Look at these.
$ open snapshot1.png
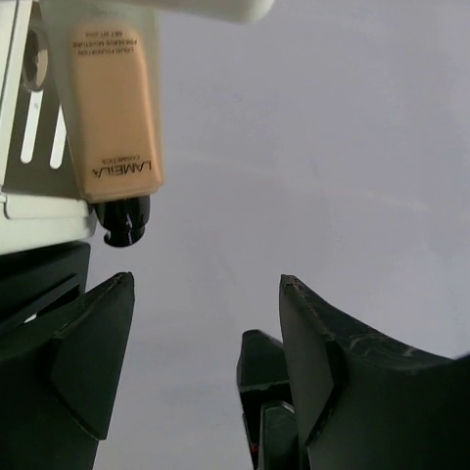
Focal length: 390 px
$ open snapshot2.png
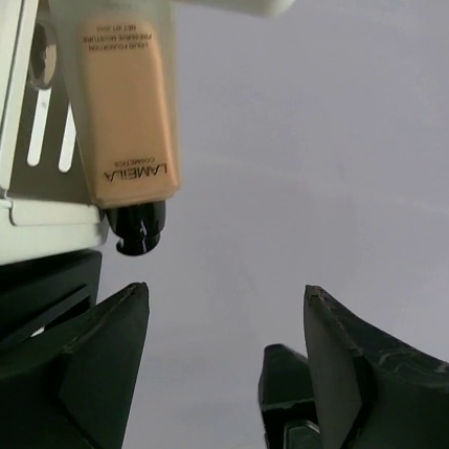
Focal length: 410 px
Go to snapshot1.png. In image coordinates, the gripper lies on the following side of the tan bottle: right.
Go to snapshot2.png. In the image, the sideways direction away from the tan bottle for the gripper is right.
